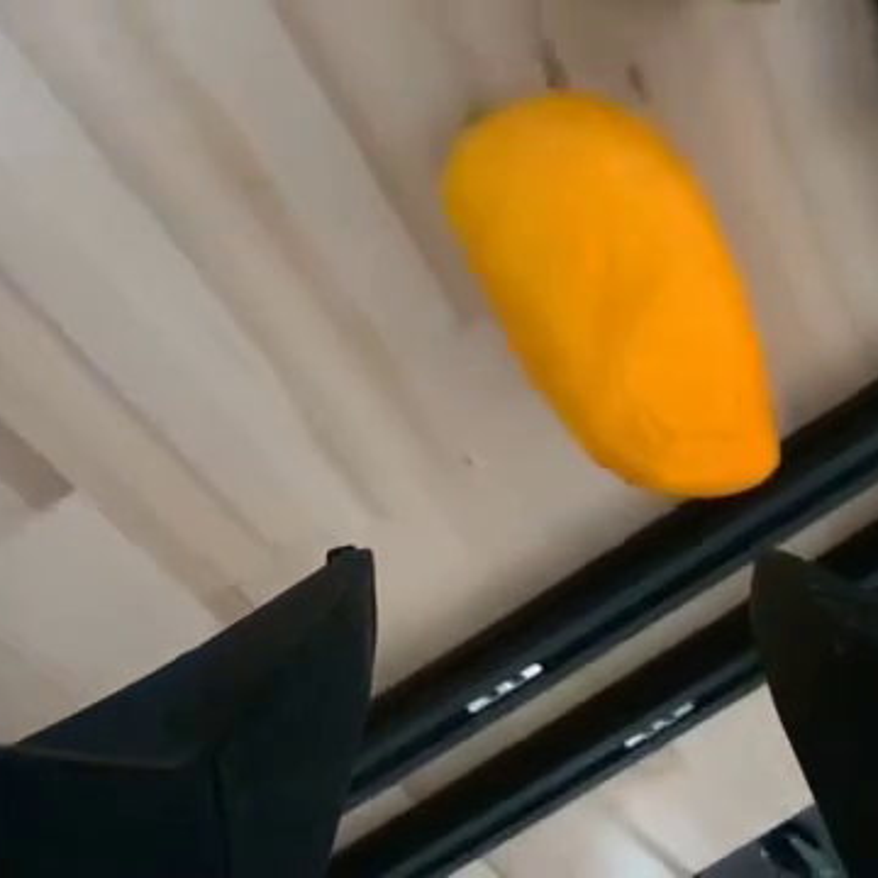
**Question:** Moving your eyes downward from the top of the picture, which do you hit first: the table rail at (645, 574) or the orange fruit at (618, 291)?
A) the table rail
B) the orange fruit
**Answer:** B)

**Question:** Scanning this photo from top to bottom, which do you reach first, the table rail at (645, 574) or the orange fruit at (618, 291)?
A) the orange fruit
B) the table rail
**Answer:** A)

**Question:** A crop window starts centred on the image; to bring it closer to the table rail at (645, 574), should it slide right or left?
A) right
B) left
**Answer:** A)

